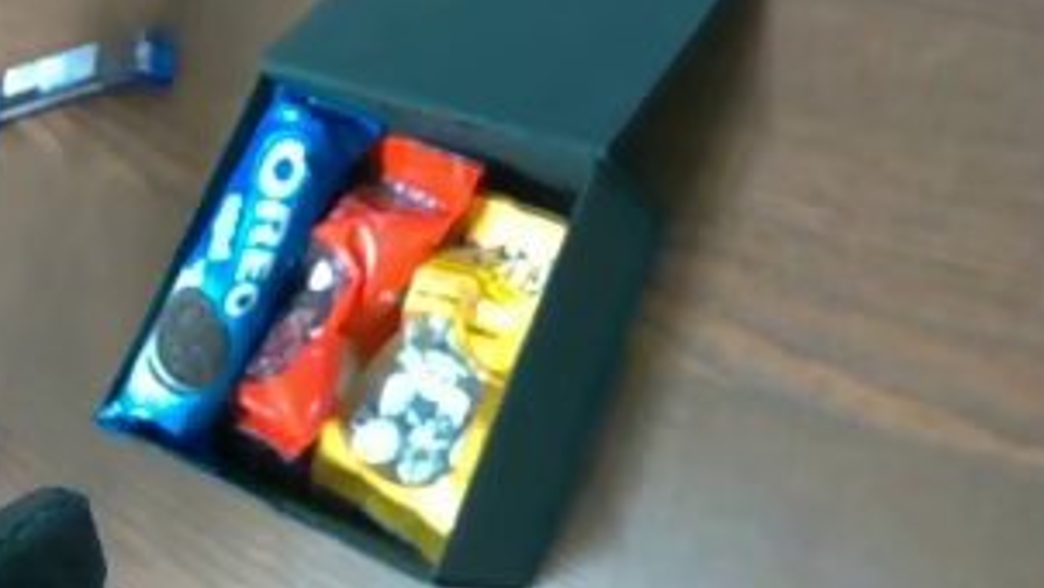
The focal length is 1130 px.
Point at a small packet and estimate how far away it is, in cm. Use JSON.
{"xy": [392, 219], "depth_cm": 52.1}
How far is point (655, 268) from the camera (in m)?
0.526
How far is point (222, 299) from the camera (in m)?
0.508
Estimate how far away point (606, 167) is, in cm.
46.6
